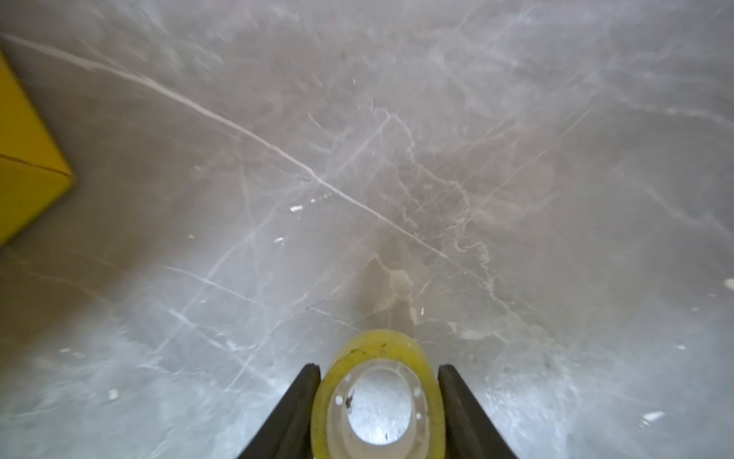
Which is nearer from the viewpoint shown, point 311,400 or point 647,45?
point 311,400

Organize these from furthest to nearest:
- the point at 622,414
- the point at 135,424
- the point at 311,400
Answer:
the point at 135,424 → the point at 622,414 → the point at 311,400

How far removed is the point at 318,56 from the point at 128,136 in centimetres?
11.4

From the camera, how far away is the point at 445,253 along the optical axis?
126 mm

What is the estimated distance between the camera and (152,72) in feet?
0.496

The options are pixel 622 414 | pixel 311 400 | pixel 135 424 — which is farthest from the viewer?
pixel 135 424

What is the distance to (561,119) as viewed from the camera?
0.127m

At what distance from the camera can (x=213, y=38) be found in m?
0.150

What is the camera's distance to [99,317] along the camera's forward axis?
0.456ft

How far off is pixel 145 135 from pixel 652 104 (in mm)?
265

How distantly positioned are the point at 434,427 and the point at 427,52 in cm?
15.4

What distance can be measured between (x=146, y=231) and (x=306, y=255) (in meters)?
0.088

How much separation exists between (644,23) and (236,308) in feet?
0.812

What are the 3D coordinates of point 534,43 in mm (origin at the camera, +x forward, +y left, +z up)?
(132, -87, 90)

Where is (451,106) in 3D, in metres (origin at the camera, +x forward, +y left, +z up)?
(0.133, -0.044, 0.059)

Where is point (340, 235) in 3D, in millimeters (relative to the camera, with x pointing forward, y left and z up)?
(132, 13, -3)

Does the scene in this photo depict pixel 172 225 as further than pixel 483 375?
Yes

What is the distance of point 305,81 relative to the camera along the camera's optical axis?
0.142m

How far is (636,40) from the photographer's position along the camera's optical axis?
0.417 ft

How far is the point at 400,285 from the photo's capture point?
126mm

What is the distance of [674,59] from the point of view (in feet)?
0.408

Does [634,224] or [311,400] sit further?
[634,224]

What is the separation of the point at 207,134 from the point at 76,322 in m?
0.114
